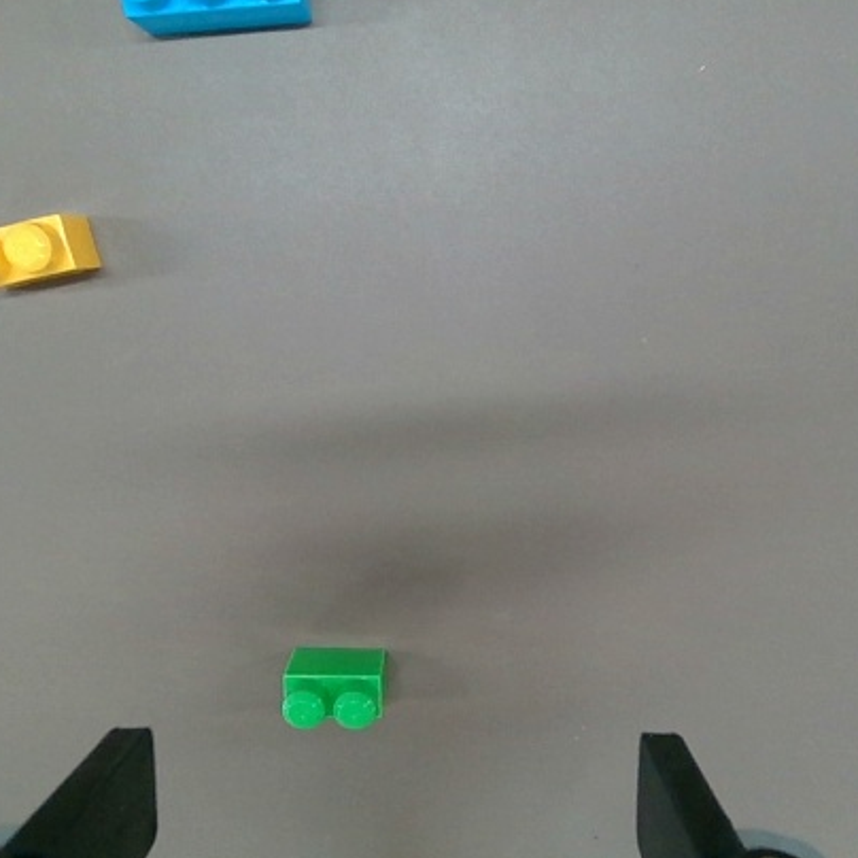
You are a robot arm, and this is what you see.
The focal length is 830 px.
If the gripper swept sideways toward the green brick @ (330,680), which of its sides, left or right, would the gripper reach last, as seen from the camera?
A: left
B: right
Answer: A: left
Rotate the picture so its left edge becomes the top. Is the yellow block @ (43,249) now below or above the green brick @ (330,680)?
A: below
B: above
Answer: B: above
If an object sitting exactly at the photo's centre swapped places with the yellow block @ (43,249), which way would the yellow block @ (43,249) move, right or left?
A: right
B: left
Answer: A: right
